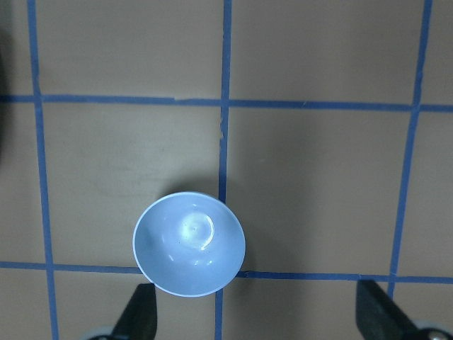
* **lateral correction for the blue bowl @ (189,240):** left
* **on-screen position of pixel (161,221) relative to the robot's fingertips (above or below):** above
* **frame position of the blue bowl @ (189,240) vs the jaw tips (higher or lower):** higher
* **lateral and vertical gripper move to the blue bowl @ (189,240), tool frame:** left 6.8cm and down 7.1cm
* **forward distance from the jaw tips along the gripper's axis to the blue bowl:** 28.6cm
